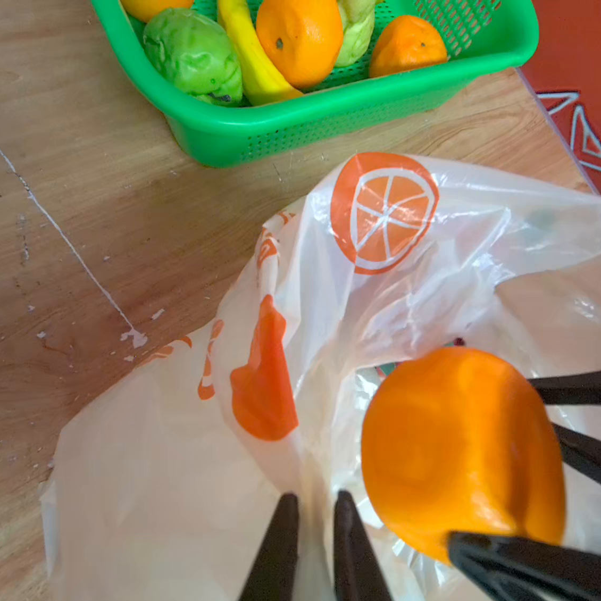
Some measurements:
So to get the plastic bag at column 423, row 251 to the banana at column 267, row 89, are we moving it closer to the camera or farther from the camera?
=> farther
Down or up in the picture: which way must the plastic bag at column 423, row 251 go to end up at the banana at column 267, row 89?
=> up
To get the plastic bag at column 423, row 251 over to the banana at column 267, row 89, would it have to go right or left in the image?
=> left
